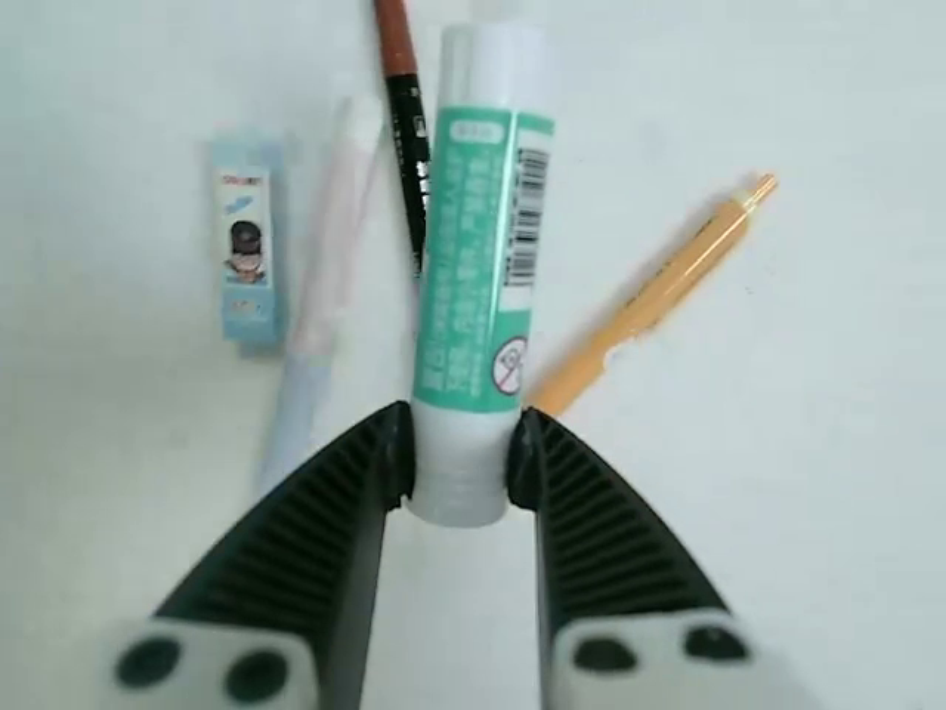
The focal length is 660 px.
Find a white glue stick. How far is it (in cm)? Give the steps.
Pixel: (494, 124)
Endpoints: (424, 269), (534, 279)
Apparent size = √((534 - 424)² + (279 - 269)²) = 110 px
Real size ≈ 2.1 cm
Distance = focal length · real size / apparent size = 660 · 2.1 / 110 = 12.6 cm
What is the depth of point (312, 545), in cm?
9.6
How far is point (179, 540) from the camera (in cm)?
23.1
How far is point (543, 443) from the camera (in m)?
0.126
